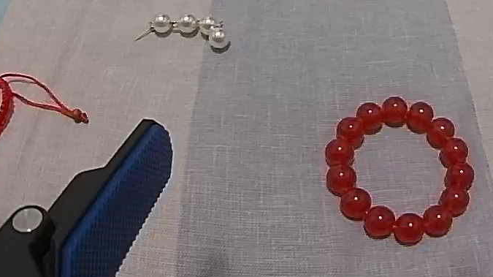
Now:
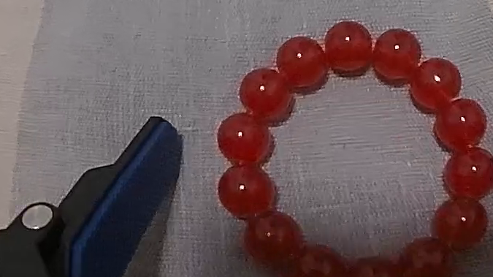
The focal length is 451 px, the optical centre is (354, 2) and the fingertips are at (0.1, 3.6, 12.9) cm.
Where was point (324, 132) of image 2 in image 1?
[380, 154]
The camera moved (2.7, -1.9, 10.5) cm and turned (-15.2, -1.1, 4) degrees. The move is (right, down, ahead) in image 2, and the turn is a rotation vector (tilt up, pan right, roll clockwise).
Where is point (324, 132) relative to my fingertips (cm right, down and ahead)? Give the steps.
Match in image 1: (380, 154)
Lens distortion: too large to triangulate
Estimated depth ≈ 11.2 cm
Right of the camera = (x − centre x) × depth / focal length = (324 − 354) × 11.2 / 451 = -0.7 cm
Down from the camera = (y − centre y) × depth / focal length = (132 − 2) × 11.2 / 451 = 3.2 cm
Offset = (right, down, depth) − fingertips = (-0.7, 3.2, 11.2) − (0.1, 3.6, 12.9) = (-0.8, -0.4, -1.7) cm
Between the fingers? yes
